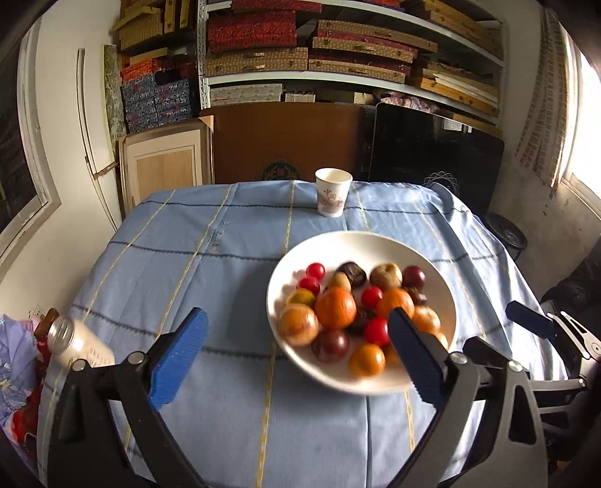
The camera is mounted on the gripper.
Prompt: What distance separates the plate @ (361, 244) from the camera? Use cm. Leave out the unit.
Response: 36.6

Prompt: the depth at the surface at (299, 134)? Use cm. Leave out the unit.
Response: 111.6

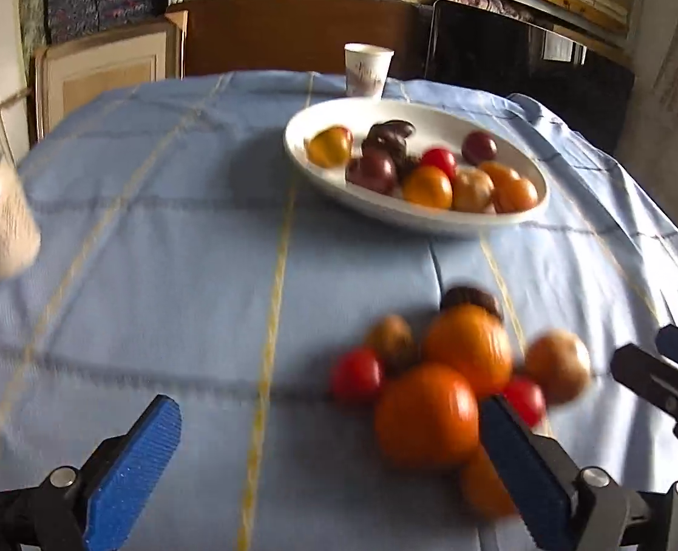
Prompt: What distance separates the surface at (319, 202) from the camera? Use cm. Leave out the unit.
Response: 30.4

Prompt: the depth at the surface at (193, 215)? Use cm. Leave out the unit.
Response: 28.0

